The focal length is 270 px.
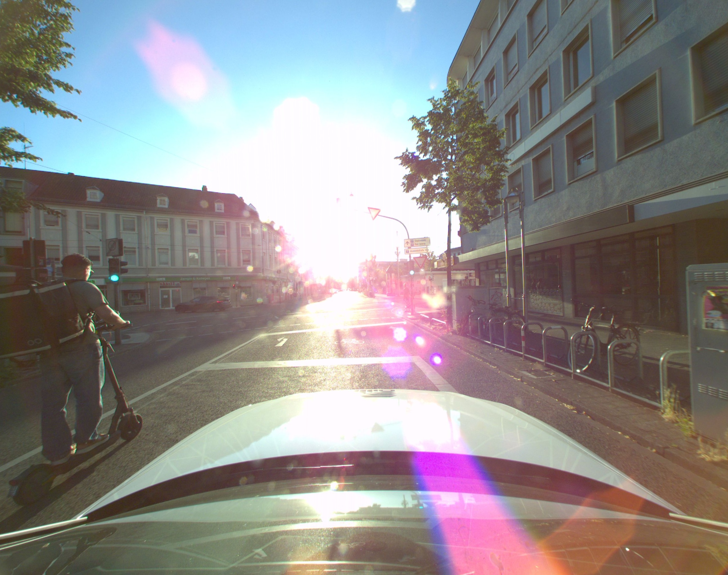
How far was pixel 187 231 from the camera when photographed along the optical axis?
1273 inches

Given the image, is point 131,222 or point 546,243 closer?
point 546,243

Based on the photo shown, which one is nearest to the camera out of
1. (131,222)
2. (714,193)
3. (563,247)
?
(714,193)

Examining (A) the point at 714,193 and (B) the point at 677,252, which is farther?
(B) the point at 677,252

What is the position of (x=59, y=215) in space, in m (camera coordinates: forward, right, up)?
(7.45, -8.48, 1.91)

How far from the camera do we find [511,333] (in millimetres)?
8152

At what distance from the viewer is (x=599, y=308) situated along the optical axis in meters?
4.54

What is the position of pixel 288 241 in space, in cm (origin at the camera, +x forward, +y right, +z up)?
(5084, -1510, 821)

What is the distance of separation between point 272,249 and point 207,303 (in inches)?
761

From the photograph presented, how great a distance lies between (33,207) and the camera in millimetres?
7039

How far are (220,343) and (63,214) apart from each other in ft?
17.7

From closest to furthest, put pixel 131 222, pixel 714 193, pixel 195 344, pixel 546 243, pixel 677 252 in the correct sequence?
1. pixel 714 193
2. pixel 677 252
3. pixel 195 344
4. pixel 546 243
5. pixel 131 222

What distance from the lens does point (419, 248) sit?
51.0 ft

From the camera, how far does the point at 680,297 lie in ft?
8.69

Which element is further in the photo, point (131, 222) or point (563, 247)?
point (131, 222)

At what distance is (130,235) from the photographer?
29.7m

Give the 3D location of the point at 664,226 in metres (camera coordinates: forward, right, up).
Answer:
(7.03, 7.63, 1.52)

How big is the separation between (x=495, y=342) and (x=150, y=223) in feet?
122

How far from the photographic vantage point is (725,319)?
2383 millimetres

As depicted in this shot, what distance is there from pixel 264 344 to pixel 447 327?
5840 mm

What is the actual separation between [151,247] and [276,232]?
1670 centimetres

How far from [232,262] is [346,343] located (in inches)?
1240

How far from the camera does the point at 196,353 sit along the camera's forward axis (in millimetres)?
7200
